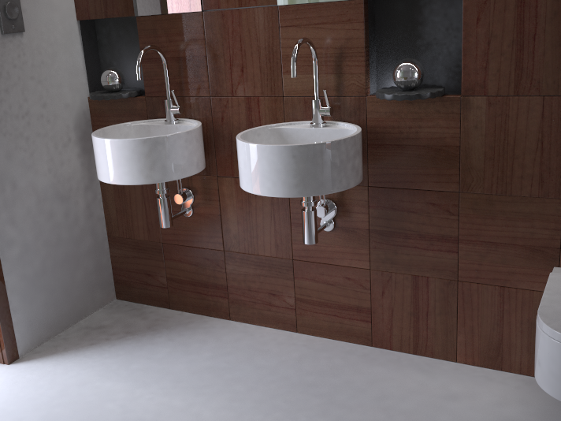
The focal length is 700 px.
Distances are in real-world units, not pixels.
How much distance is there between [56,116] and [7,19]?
435 millimetres

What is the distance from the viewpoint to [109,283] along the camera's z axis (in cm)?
320

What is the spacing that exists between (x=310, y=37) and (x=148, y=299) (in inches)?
56.0

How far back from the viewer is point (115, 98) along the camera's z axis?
9.18ft

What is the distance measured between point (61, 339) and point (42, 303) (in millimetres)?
175

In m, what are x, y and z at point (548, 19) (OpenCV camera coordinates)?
(0.78, -0.56, 2.09)

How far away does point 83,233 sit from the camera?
3018 millimetres

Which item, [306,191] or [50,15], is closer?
[306,191]

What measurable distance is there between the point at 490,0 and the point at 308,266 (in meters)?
1.14

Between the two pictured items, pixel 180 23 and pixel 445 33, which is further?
pixel 180 23

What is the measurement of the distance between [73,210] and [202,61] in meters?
0.87

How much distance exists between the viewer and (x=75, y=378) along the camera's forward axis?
256 cm

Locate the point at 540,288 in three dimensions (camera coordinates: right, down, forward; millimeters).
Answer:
(845, 253, 2331)

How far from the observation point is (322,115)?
8.01 feet

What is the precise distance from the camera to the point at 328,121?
2494 mm

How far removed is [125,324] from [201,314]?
33cm

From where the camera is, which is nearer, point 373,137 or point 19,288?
point 373,137

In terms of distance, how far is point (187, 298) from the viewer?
304 centimetres

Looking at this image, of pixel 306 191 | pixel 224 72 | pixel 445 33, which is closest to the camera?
pixel 306 191

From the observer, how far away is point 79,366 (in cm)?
265

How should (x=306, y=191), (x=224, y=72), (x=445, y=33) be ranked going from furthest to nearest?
(x=224, y=72), (x=445, y=33), (x=306, y=191)

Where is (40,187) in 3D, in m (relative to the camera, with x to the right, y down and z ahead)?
(-0.97, -0.09, 2.77)

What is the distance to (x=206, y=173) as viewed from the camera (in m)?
2.80
